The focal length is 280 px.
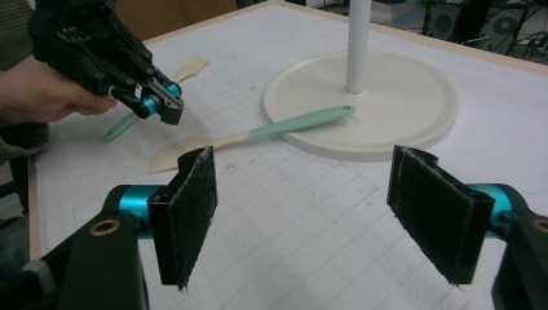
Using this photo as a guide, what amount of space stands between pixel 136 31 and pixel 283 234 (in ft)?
6.17

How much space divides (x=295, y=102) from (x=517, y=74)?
10.18 inches

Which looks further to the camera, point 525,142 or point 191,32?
point 191,32

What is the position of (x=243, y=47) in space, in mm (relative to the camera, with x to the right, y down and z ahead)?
(-51, -184, 475)

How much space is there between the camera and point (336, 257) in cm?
18.7

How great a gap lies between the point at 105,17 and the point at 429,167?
281mm

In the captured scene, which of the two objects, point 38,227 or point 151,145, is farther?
point 151,145

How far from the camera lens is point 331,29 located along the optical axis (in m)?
0.49

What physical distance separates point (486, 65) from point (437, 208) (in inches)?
14.36

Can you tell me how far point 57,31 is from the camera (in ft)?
0.73

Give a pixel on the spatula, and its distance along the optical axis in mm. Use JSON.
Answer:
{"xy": [291, 127], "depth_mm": 267}

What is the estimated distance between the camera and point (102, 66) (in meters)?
0.23

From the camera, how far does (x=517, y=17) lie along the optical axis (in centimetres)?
125.7

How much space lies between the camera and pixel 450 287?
165 mm

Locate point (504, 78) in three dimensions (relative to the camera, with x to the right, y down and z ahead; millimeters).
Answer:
(262, -88, 316)

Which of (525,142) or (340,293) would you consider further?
(525,142)

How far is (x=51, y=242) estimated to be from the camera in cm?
22.6

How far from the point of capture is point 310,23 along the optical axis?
0.52 metres
